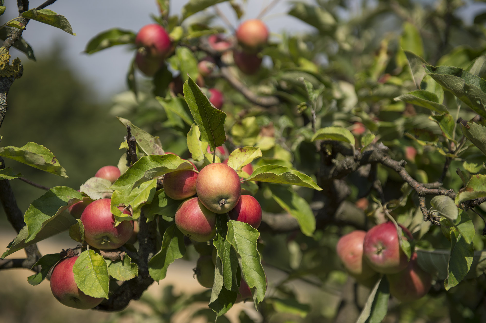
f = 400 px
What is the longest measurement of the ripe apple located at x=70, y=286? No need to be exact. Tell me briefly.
I make the ripe apple located at x=70, y=286 about 66 mm.

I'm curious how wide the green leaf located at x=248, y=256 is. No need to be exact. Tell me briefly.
The green leaf located at x=248, y=256: about 47 mm.

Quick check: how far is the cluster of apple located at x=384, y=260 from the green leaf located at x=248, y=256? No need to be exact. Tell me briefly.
Straight line: 229 mm.

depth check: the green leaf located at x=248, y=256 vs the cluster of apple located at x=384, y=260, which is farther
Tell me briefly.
The cluster of apple is deeper.

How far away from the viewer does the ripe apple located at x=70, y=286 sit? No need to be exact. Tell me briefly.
Somewhere near 490 mm.

